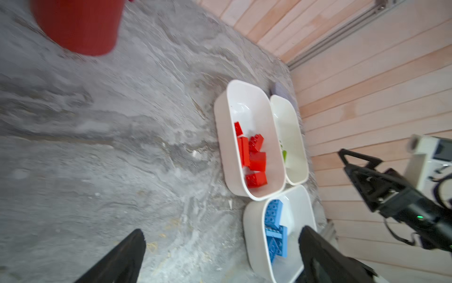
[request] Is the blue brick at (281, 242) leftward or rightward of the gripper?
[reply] right
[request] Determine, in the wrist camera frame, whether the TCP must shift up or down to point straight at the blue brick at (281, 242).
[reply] down
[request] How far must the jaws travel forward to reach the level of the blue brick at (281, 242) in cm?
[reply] 18.4 centimeters
